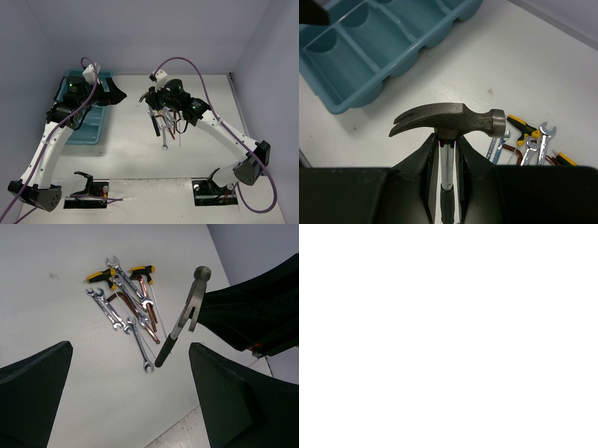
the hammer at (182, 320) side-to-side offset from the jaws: 0.050 metres right
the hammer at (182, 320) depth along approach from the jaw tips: 0.057 metres
